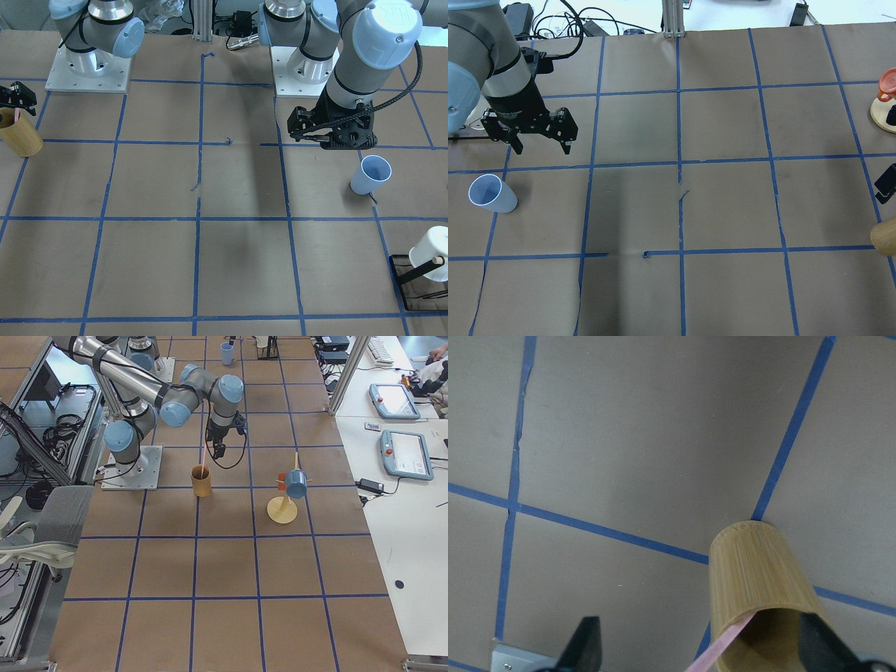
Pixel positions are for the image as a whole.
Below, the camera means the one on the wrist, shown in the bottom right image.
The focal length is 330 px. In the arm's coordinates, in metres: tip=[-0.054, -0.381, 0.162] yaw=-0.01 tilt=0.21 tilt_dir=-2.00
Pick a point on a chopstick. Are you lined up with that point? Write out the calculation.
Chopstick: pixel (718, 651)
Going straight down, the gripper lands at: (700, 513)
Offset right in the image ~ 0.011 m
Offset up in the image ~ -0.025 m
Image right, in the arm's axes = (cos(yaw), sin(yaw)) = (cos(-0.01), sin(-0.01)) = (1.000, -0.010)
Image up, in the arm's axes = (-sin(yaw), cos(yaw)) = (0.010, 1.000)
Move = offset right * image right + offset up * image up = 0.011 * (1.000, -0.010) + (-0.025) * (0.010, 1.000) = (0.011, -0.025) m
New position = tip + move = (-0.054, -0.381) + (0.011, -0.025) = (-0.043, -0.406) m
Length of the move = sqrt(0.011**2 + (-0.025)**2) = 0.027 m
Lined up (within 0.02 m)? 0.027 >= 0.02, so no
